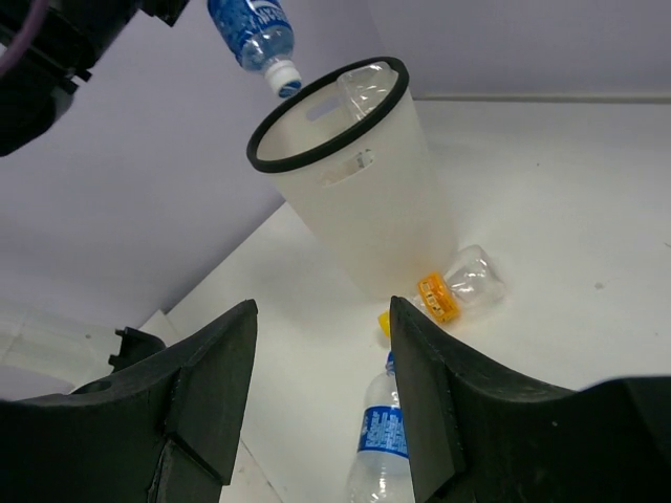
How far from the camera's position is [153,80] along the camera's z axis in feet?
2.245

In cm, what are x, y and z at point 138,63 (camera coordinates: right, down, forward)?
(-32.2, -31.0, 66.5)

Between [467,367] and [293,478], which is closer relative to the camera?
[467,367]

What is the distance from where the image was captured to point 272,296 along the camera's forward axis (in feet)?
2.206

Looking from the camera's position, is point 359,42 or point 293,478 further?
point 359,42

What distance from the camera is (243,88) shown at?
0.773 metres

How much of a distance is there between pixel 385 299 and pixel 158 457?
1.617 feet

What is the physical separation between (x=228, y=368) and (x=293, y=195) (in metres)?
0.336

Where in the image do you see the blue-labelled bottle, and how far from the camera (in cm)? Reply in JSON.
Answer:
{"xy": [384, 440], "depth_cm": 35.9}

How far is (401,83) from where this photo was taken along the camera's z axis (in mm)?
389

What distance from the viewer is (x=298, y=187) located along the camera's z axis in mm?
414

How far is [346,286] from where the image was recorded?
0.603 m

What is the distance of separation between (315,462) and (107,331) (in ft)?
0.930

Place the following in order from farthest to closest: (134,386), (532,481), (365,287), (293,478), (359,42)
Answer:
(359,42) > (365,287) > (293,478) > (134,386) > (532,481)

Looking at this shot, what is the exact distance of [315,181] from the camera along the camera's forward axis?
404 mm

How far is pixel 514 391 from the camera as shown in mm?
67

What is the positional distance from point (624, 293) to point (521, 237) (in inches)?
5.35

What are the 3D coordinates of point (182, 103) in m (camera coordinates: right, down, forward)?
(-0.271, -0.265, 0.721)

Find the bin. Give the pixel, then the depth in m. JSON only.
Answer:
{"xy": [362, 210], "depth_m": 0.430}

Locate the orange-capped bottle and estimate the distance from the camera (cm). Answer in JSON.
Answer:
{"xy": [461, 288], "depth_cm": 46.9}
